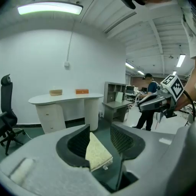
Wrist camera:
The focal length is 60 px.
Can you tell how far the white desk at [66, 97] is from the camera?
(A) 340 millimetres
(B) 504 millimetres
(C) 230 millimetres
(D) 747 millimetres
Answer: D
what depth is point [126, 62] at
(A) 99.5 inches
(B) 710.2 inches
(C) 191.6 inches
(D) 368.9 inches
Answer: A
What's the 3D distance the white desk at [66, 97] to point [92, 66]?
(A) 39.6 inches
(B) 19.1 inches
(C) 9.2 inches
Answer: A
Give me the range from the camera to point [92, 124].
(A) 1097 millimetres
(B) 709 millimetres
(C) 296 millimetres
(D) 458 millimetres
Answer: A
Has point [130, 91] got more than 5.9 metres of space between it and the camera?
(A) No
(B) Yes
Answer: A
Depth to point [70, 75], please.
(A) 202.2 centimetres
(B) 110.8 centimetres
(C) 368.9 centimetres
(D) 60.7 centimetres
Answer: B
